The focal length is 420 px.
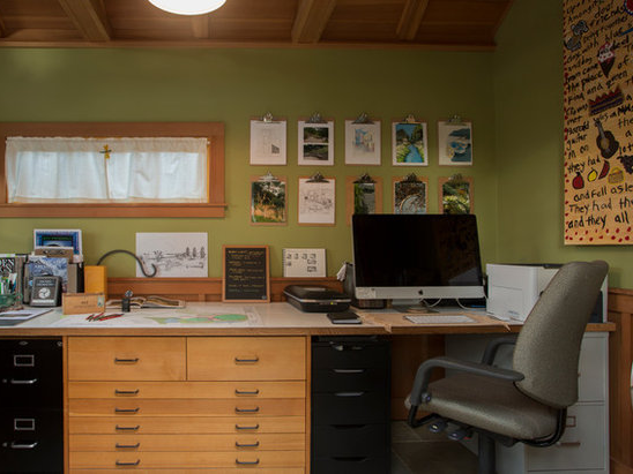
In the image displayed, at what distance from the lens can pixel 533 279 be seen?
6.56ft

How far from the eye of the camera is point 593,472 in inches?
79.4

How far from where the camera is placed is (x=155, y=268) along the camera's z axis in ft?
8.88

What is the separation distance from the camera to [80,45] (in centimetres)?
270

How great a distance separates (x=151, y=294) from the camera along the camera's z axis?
2703 mm

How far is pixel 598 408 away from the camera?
2016mm

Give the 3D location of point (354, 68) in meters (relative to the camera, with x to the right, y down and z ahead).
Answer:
(0.25, -1.13, 2.84)

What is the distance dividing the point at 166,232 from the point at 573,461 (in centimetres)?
253

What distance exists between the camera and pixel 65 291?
8.15 feet

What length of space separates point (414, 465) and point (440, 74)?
2.44 metres

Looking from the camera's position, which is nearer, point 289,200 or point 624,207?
point 624,207

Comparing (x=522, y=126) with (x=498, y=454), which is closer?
(x=498, y=454)

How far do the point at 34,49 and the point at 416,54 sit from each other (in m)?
2.50

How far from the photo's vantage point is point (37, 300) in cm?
244

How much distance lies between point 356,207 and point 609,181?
1359mm

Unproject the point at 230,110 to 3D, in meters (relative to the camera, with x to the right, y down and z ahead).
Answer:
(-0.57, -0.83, 2.77)

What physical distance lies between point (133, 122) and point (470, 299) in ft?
7.85

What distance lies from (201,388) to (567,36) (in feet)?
8.39

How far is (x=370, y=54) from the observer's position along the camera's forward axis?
285cm

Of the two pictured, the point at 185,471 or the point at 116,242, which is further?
the point at 116,242

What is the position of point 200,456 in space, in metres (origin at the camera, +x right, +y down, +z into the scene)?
(-0.54, 1.02, 1.95)
